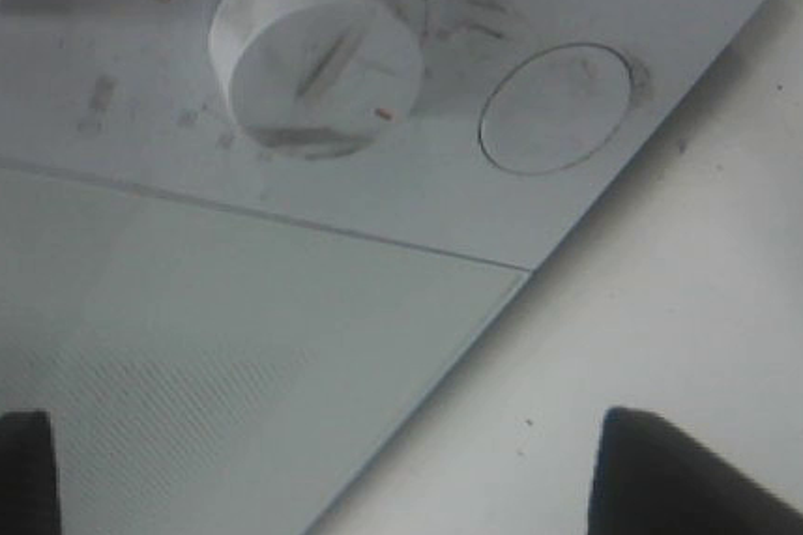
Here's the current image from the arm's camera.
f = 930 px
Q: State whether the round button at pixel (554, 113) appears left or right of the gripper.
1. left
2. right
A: 2. right
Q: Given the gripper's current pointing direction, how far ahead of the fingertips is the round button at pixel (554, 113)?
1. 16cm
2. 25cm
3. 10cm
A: 3. 10cm
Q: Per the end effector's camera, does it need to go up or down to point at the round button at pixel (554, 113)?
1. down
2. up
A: 2. up
